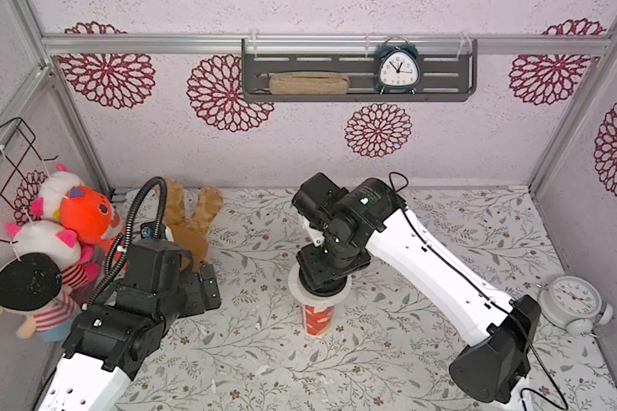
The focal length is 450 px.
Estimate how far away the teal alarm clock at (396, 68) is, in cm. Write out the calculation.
Edge pixels: (396, 45), (396, 92)
Real span ≈ 9.3 cm
Apparent span = 92 − 45 = 47 px
Depth = focal length × real span / apparent span = 450 × 9.3 / 47 = 89.0 cm
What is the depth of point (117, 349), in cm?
47.6
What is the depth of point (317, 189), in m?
0.654
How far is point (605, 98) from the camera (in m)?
1.014
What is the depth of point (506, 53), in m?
0.994
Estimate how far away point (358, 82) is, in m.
0.941
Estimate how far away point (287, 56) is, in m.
0.959
